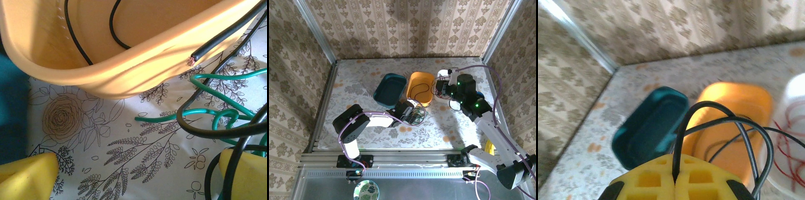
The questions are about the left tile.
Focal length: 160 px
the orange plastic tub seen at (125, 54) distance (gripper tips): 6.1 centimeters
